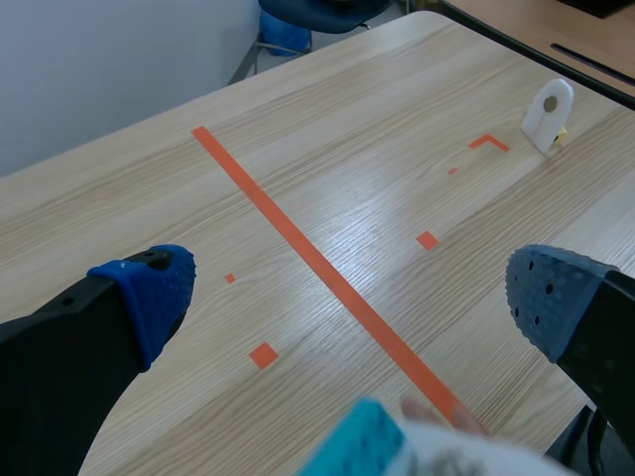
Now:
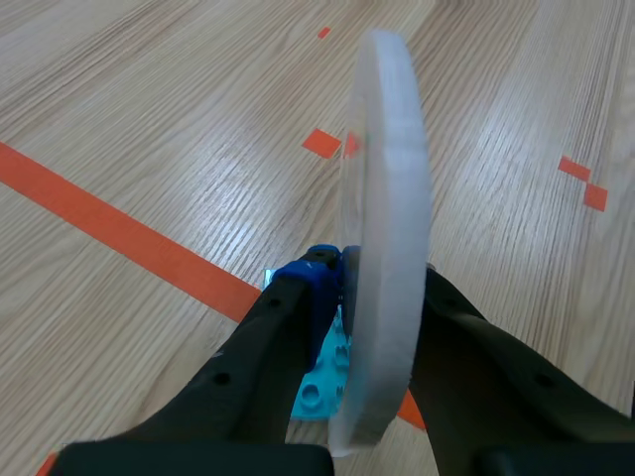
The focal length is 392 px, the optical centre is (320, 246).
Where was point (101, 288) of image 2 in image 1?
[298, 280]
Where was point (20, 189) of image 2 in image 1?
[273, 223]
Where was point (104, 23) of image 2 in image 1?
[329, 140]
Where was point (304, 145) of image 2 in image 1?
[417, 238]
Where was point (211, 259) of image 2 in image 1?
[351, 284]
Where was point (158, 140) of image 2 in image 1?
[341, 214]
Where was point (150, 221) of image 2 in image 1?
[327, 256]
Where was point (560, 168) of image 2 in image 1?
hidden
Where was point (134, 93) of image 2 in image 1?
[335, 185]
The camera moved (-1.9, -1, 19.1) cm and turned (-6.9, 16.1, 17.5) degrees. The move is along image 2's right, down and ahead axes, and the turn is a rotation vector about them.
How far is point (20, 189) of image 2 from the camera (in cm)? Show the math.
Match in image 1: (273, 223)
Lens distortion: small
Without the rotation = (273, 223) rotated by (6.9, -16.1, -17.5) degrees = (141, 206)
Shift in x = 141 - 20 = 121 px
Pixels from centre = 141 - 320 = -179 px
Depth = (focal length * move right - pixels from centre * move ahead) / shift = (392 * (-1.9) - (-179) * 19.1) / 121 = (-744.8 - (-3418.9)) / 121 = 2674.1 / 121 = 22.1 cm
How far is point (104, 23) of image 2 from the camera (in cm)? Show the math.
Match in image 1: (329, 140)
Lens distortion: small
Without the rotation = (329, 140) rotated by (6.9, -16.1, -17.5) degrees = (173, 102)
Shift in y = 102 - 23 = 79 px
Pixels from centre = 102 - 246 = -144 px
Depth = (focal length * move down - pixels from centre * move ahead) / shift = (392 * (-1) - (-144) * 19.1) / 79 = (-392 - (-2750.4)) / 79 = 2358.4 / 79 = 29.9 cm
